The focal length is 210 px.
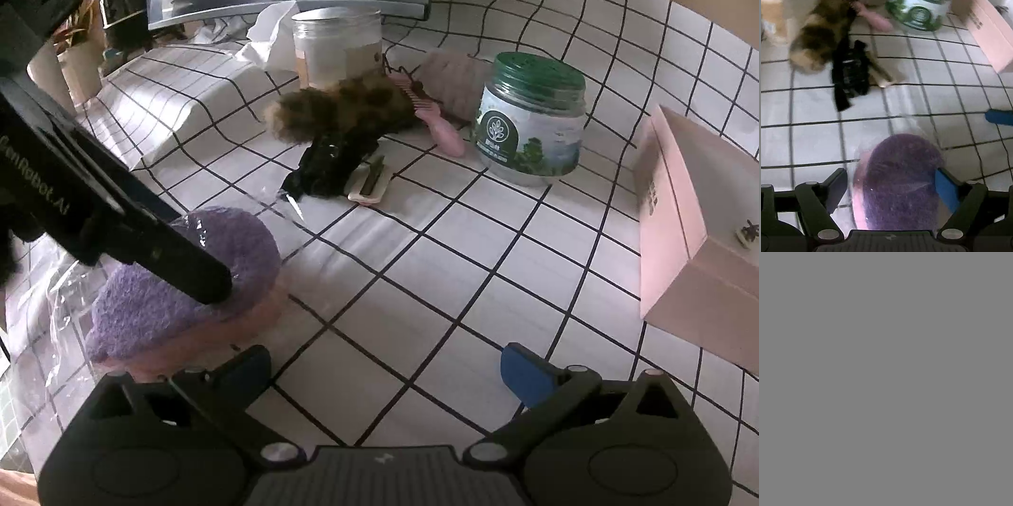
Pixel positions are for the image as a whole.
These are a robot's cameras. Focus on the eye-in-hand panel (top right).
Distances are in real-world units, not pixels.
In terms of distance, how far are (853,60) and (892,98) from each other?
0.057m

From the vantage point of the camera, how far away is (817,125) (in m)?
0.190

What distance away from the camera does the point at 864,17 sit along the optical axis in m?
0.240

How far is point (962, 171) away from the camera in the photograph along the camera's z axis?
0.686ft

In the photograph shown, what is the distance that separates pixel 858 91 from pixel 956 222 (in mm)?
163

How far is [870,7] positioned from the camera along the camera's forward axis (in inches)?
10.55

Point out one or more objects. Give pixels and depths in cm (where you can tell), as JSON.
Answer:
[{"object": "purple fuzzy socks", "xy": [901, 184]}, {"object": "counter", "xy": [777, 106], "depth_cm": 18.6}]

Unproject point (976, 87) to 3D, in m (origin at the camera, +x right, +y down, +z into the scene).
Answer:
(0.121, -0.052, 0.264)

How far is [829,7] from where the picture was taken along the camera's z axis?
19.0 cm

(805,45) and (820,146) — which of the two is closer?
(805,45)

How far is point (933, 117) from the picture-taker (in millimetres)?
226

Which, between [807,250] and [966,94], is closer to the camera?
[807,250]

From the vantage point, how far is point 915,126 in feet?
0.707

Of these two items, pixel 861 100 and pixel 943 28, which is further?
pixel 943 28

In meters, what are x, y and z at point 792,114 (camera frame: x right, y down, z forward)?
(-0.091, -0.011, 0.187)

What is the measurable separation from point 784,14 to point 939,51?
20.3 centimetres

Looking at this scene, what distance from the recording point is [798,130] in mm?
183

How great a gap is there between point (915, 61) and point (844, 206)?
0.611 ft
